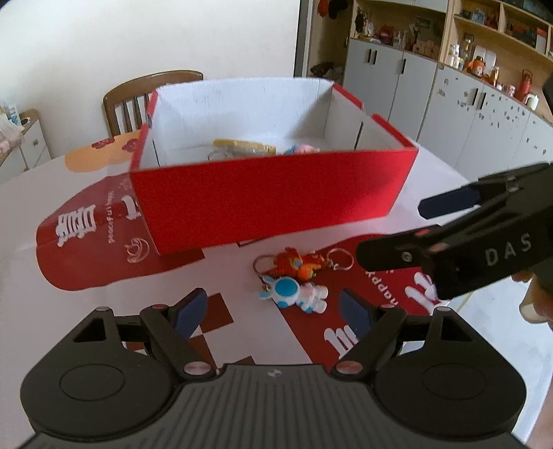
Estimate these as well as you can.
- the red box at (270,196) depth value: 8.9 inches
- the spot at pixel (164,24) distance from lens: 29.2 inches
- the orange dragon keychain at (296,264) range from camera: 9.2 inches
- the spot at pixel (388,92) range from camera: 75.1 inches
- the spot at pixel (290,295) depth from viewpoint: 8.1 inches
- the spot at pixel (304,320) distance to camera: 8.2 inches
